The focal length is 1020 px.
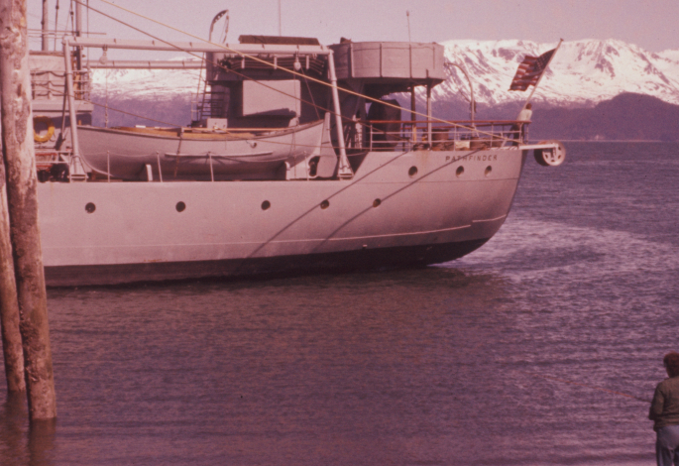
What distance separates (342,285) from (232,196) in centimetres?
503

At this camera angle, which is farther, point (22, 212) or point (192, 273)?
point (192, 273)

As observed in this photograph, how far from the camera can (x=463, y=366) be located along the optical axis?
21705 millimetres

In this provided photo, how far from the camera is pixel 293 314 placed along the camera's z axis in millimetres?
27916

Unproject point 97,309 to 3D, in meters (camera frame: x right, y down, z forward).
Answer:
(-6.65, 2.11, 27.69)

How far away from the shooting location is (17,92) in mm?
12255

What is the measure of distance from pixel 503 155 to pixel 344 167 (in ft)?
22.9

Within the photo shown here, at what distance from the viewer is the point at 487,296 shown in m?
33.3

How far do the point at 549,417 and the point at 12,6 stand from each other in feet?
34.5

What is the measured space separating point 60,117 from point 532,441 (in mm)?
22021

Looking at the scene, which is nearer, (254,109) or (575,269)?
(254,109)

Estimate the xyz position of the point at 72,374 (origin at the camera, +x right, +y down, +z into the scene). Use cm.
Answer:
(-515, 273, 1948)

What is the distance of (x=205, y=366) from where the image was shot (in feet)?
67.8

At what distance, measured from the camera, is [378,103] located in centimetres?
3658

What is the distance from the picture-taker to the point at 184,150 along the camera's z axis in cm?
3207

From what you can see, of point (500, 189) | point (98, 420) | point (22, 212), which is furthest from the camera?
point (500, 189)

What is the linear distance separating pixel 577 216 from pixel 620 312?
48.1 m

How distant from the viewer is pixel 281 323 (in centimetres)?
2642

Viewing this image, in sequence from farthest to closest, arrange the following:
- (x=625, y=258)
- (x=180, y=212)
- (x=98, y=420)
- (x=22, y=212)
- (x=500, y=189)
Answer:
(x=625, y=258) > (x=500, y=189) > (x=180, y=212) > (x=98, y=420) > (x=22, y=212)

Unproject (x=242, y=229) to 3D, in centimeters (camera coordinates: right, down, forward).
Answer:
(-314, -11, 3268)

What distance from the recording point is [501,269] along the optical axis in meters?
41.8

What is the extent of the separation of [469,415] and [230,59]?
2141 centimetres

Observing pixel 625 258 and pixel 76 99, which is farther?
pixel 625 258
